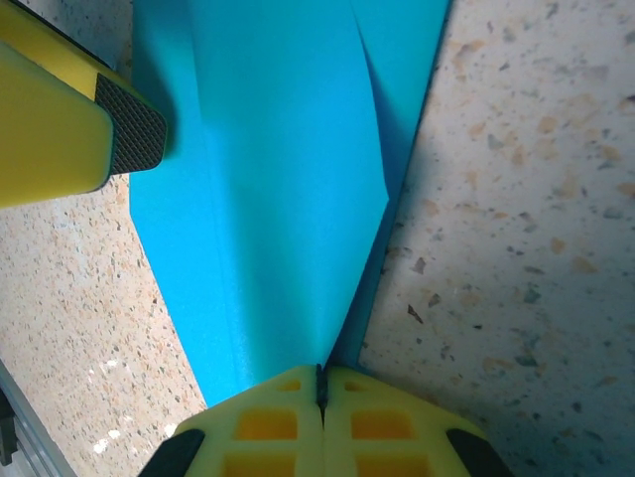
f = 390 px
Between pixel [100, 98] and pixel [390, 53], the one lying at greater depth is pixel [100, 98].
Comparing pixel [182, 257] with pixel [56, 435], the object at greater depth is pixel [56, 435].
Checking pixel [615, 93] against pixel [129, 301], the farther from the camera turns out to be pixel [129, 301].
